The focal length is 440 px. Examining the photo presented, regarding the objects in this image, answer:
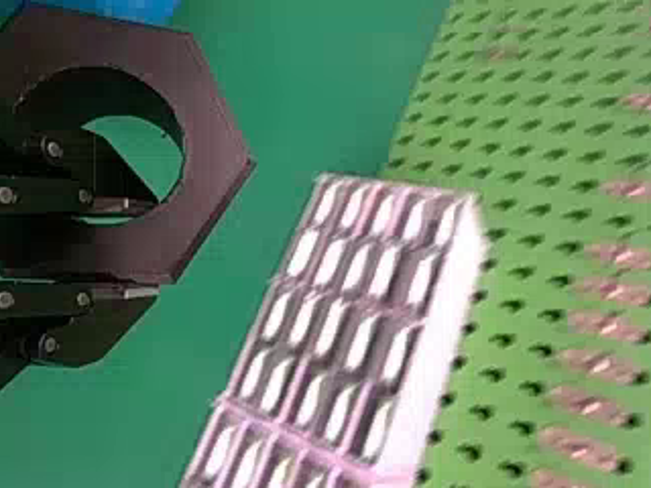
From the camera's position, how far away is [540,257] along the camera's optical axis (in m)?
0.603

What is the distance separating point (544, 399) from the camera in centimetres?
52.7

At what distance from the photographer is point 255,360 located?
538 millimetres

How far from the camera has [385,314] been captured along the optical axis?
0.489 metres

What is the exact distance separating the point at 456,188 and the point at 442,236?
23.6cm

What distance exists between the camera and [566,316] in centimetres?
55.6

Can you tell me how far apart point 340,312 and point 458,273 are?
6.18 inches

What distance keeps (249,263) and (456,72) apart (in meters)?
0.548

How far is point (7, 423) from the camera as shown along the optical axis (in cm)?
34.5

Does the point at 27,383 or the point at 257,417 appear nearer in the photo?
the point at 27,383

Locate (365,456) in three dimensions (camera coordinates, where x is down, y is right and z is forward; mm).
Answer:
(214, 40, 437)

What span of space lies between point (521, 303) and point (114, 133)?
527 millimetres

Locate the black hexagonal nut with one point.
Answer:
(214, 143)

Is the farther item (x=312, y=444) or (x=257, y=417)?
(x=257, y=417)

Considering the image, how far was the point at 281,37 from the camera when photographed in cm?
51.9

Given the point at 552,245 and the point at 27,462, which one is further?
the point at 552,245

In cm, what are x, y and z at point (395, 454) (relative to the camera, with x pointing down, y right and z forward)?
(22.6, 7.5, 46.5)

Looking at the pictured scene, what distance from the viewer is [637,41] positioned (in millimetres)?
680
